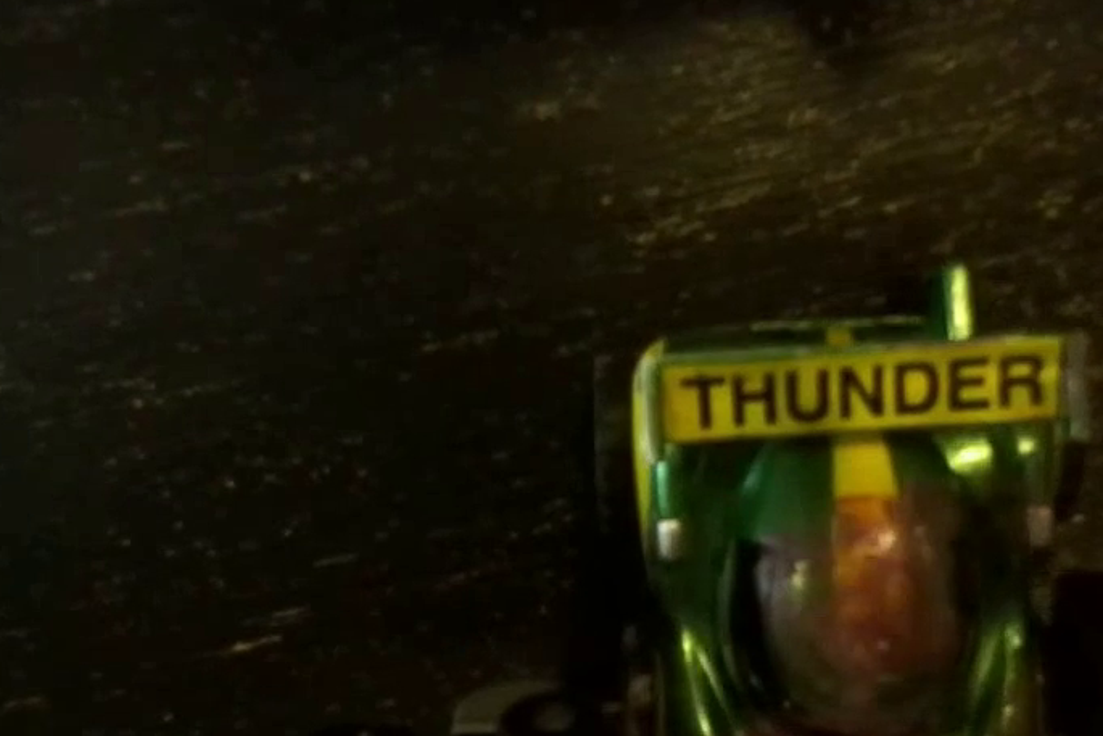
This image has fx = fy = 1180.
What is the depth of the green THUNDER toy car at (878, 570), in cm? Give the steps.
True size ≈ 5.2 cm
Endpoints: (642, 583), (1044, 561)
Apparent size = √((1044 − 642)² + (583 − 561)²) = 403 px
Distance = focal length × true size / apparent size = 1180 × 5.2 / 403 = 15.2 cm
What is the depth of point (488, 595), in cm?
18.3
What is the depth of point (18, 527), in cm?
18.1
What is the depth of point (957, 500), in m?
0.15
